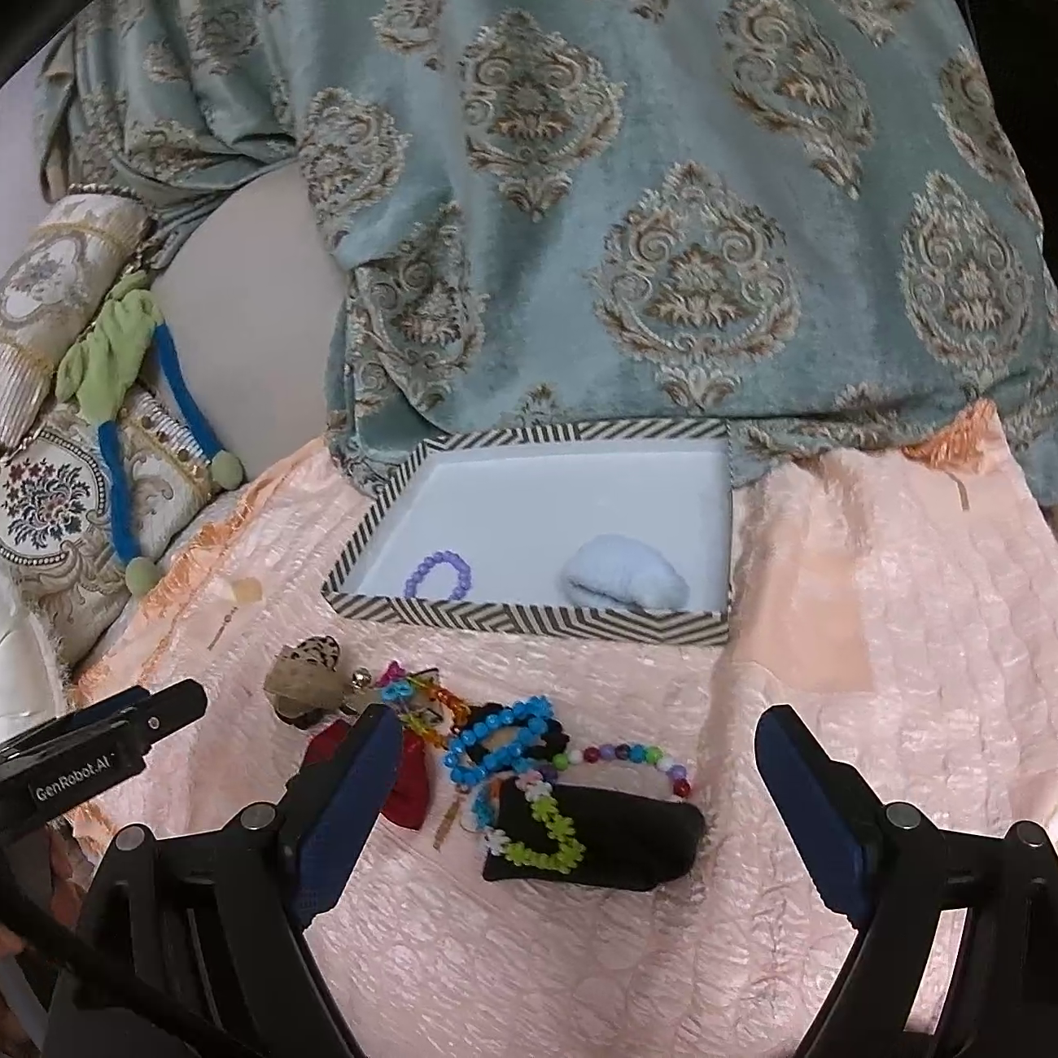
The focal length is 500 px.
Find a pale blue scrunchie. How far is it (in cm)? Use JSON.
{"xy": [625, 583], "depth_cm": 32.4}
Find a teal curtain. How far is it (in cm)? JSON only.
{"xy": [649, 245], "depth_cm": 41.4}
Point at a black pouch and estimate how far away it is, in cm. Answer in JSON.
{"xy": [617, 839], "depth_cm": 20.0}
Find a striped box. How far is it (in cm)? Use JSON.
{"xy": [519, 623], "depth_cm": 34.8}
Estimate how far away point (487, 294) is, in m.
0.459
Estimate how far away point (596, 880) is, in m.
0.201
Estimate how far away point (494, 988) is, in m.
0.184
